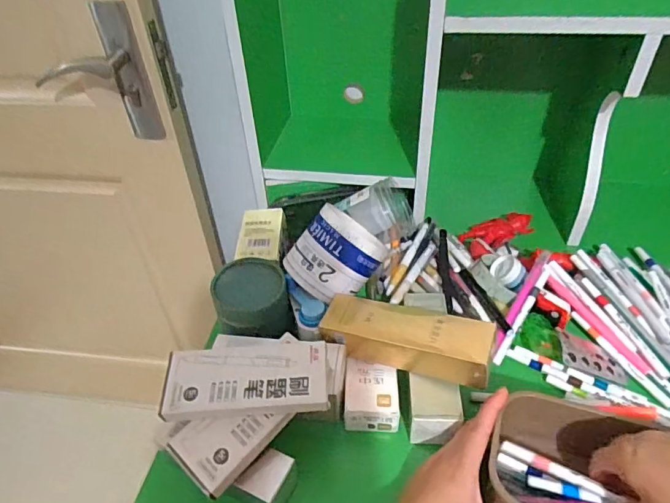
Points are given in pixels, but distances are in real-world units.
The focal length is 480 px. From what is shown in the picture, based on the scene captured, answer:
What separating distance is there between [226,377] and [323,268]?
0.523 feet

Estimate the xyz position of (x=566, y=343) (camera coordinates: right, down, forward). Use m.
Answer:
(0.254, 0.101, 0.522)

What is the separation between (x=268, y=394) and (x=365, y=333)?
11.8cm

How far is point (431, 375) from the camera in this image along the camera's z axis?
0.479 metres

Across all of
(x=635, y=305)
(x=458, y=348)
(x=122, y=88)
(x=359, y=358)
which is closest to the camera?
(x=458, y=348)

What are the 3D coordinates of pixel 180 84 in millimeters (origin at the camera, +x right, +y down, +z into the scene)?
(-261, -282, 806)

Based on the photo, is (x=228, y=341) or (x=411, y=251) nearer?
(x=228, y=341)

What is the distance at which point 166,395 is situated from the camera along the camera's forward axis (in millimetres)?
430

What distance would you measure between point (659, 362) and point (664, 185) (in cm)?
38.3

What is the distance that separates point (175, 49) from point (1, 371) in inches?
42.03

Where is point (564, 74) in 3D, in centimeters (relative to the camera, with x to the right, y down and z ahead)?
(33.8, -26.1, 70.0)

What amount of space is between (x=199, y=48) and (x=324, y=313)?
528mm

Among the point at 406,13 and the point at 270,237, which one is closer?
the point at 270,237

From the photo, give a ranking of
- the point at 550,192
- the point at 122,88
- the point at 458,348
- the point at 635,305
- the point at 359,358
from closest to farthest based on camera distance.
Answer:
the point at 458,348 → the point at 359,358 → the point at 635,305 → the point at 122,88 → the point at 550,192

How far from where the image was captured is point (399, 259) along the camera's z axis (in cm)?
63.3

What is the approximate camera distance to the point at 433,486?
0.396 metres

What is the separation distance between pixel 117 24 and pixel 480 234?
22.43 inches

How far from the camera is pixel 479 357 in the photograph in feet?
1.459

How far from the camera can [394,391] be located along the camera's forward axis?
0.483 metres

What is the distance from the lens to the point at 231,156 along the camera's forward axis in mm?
902

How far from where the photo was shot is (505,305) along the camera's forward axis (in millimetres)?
580

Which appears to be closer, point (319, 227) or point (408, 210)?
point (319, 227)

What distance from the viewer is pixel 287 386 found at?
0.429 m
